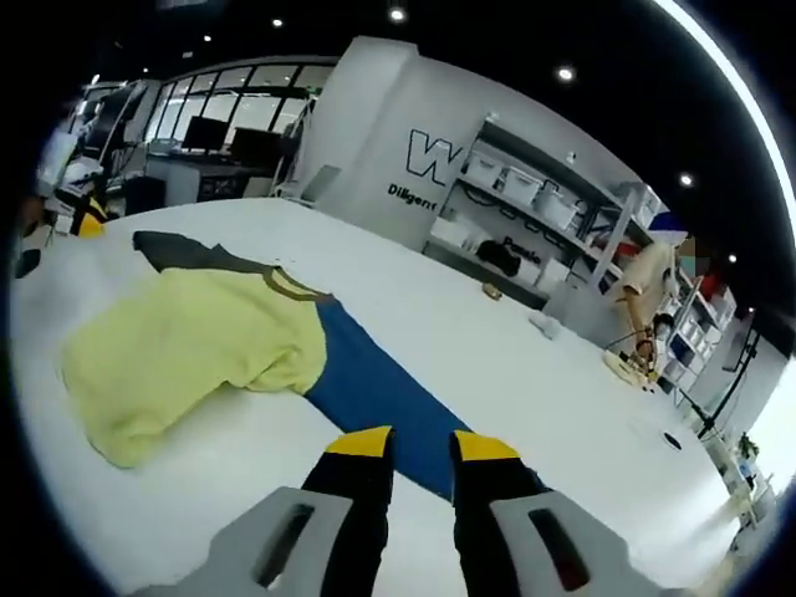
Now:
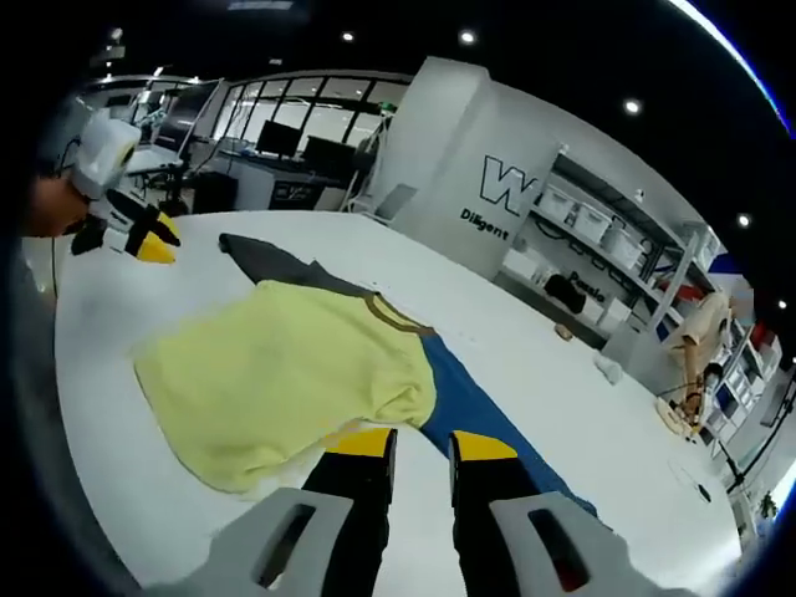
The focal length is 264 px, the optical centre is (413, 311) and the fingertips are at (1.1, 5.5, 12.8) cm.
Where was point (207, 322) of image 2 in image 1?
[114, 313]
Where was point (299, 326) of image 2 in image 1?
[189, 304]
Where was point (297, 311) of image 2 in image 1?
[194, 293]
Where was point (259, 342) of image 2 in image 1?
[155, 326]
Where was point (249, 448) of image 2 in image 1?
[132, 419]
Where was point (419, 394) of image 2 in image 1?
[300, 358]
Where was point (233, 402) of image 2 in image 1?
[125, 379]
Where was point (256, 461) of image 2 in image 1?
[136, 429]
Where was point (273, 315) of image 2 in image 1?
[170, 299]
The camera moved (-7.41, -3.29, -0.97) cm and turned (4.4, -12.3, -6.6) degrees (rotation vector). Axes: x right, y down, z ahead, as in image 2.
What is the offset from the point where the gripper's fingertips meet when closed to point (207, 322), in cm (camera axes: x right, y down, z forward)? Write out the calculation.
Same point in image 1: (114, 313)
Lens distortion: too large to triangulate
Estimated depth: about 22.9 cm
Right of the camera: about -23.2 cm
Down from the camera: about 1.2 cm
From the fingertips = (right, down, depth) - fingertips = (-23.2, 1.2, 22.9) - (1.1, 5.5, 12.8) = (-24.3, -4.3, 10.1) cm
Between the fingers? no
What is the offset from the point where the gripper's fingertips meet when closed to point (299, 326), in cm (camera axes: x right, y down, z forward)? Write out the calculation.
Same point in image 1: (189, 304)
Lens distortion: too large to triangulate
Estimated depth: about 29.1 cm
Right of the camera: about -13.5 cm
Down from the camera: about 1.7 cm
From the fingertips = (right, down, depth) - fingertips = (-13.5, 1.7, 29.1) - (1.1, 5.5, 12.8) = (-14.6, -3.8, 16.3) cm
Between the fingers? no
